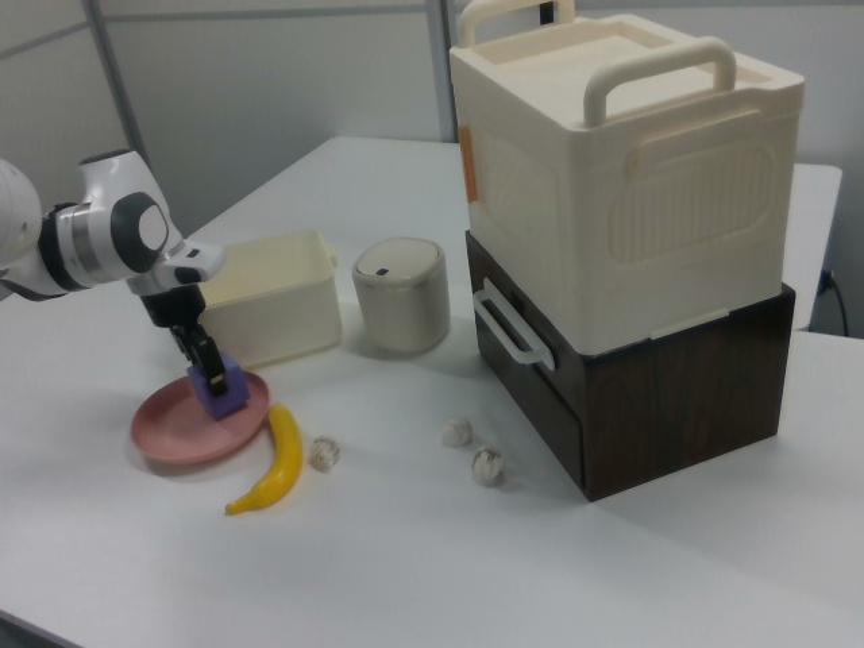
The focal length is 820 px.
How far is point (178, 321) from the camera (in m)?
1.086
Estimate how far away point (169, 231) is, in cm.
104.9
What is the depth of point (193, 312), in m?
1.094
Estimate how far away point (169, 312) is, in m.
1.078
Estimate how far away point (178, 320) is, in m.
1.085
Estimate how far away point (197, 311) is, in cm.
109.9
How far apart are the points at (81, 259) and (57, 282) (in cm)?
4.7
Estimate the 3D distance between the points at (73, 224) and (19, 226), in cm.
21.6
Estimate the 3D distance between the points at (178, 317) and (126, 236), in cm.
18.1
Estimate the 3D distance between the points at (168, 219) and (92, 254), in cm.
14.5
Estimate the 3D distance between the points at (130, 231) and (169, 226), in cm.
12.2
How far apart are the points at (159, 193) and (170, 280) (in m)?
0.110
